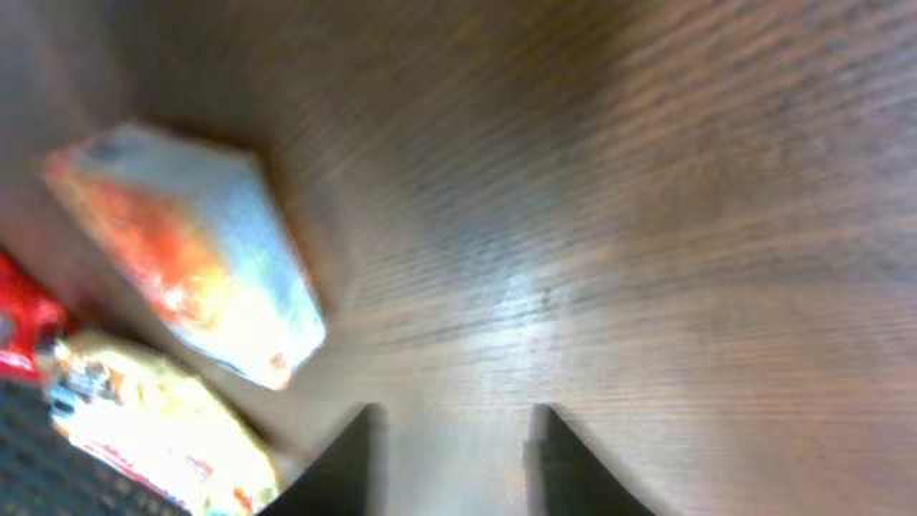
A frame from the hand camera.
the red snack packet at (x=33, y=314) lateral side relative to the gripper = left
end effector approach distance the red snack packet at (x=33, y=314) = 23.1 cm
